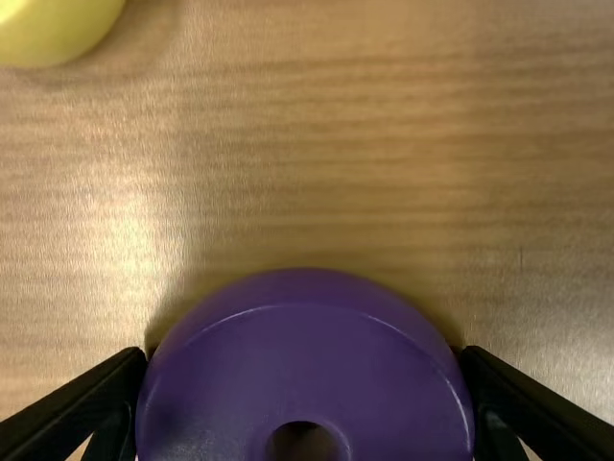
Now determine: the spot at pixel [239, 344] or the spot at pixel [88, 278], which is farther from the camera? Answer in JSON.
Answer: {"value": "spot at pixel [88, 278]"}
If you measured straight from the spot at pixel [82, 101] to the spot at pixel [169, 166] with a ruler, what would you get? [cm] Answer in JSON.
Answer: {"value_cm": 2.5}
So how far away from us is the spot at pixel [439, 156] in this picture? [cm] Answer in JSON.
Answer: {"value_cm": 8.7}
depth of the spot at pixel [82, 101]
[cm] Answer in JSON.
Answer: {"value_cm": 8.7}
The spot at pixel [424, 134] — depth? [cm] Answer in JSON.
Answer: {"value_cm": 8.6}
